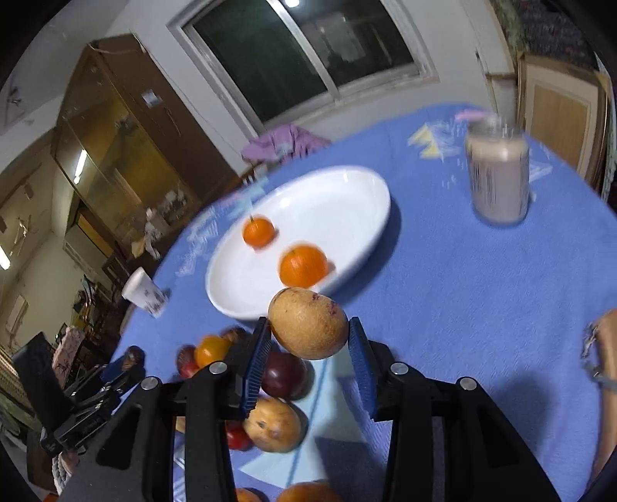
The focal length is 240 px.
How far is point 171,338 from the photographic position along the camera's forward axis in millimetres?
322

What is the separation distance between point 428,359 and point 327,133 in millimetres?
1340

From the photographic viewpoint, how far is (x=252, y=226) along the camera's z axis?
12.59 inches

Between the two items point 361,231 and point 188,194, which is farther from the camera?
point 188,194

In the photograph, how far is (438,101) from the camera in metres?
0.91

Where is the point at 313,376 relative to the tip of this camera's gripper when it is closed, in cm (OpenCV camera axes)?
(0.1, 5.5, 4.9)

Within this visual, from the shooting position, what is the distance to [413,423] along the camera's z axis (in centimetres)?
4.8

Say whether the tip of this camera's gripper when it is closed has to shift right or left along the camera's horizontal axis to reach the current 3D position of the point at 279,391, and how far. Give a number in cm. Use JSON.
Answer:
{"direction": "left", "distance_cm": 2.4}

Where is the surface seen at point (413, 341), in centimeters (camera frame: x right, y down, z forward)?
(7.6, 5.7, 15.8)

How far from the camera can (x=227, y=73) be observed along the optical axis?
3.526 ft

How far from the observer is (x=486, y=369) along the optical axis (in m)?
0.11

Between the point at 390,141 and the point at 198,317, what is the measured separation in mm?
450

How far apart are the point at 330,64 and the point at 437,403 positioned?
1479 millimetres

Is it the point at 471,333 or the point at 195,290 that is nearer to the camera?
the point at 471,333

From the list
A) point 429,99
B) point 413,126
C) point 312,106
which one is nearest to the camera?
point 413,126

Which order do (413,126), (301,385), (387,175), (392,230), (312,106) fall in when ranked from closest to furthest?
(301,385)
(392,230)
(387,175)
(413,126)
(312,106)

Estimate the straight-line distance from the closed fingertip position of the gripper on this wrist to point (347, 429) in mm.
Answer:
83

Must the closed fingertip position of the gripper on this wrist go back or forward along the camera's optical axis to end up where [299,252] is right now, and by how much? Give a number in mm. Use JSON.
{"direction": "forward", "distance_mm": 85}

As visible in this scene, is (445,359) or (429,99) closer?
(445,359)

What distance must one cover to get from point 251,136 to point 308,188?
1.24 m

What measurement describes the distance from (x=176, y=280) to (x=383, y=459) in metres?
0.51

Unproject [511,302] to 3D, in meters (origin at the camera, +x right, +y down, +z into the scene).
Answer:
(0.151, 0.029, 0.129)

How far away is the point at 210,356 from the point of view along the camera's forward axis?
18.1cm

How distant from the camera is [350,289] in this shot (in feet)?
0.73

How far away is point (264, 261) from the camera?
0.32m

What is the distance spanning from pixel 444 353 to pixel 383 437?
0.234ft

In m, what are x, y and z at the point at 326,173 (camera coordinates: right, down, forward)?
(0.025, -0.138, 0.347)
